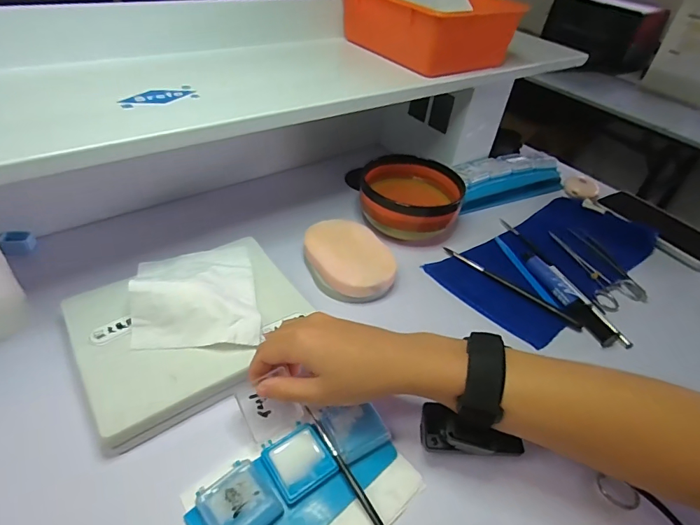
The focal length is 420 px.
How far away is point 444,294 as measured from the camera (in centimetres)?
45.6

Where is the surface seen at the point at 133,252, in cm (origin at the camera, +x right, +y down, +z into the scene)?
(-30.8, -1.4, 60.3)

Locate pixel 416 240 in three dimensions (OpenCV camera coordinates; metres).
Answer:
(0.078, -0.026, 0.500)

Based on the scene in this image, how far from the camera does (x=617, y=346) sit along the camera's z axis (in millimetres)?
422

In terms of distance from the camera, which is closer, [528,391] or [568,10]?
[528,391]

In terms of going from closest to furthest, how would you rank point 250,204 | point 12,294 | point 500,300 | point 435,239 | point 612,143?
1. point 12,294
2. point 500,300
3. point 435,239
4. point 250,204
5. point 612,143

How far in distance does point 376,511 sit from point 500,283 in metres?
0.275

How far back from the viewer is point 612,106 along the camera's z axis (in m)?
1.211

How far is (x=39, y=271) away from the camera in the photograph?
450 millimetres

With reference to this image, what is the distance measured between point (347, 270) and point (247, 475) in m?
0.207

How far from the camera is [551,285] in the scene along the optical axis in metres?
0.461

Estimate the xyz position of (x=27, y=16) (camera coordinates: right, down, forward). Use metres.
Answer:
(-0.472, -0.360, 0.621)

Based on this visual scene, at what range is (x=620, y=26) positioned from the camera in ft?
4.871

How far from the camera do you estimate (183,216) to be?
63.9 cm

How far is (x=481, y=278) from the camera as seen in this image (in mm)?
472

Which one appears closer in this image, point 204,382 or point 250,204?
point 204,382

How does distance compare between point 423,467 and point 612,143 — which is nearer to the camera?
point 423,467

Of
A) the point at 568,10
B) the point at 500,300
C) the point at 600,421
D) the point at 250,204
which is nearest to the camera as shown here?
the point at 600,421

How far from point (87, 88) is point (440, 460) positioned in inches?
29.67

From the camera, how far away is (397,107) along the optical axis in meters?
0.639

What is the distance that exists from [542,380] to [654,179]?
1423mm

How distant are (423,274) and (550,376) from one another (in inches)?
8.30

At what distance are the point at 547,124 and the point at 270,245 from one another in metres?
1.260
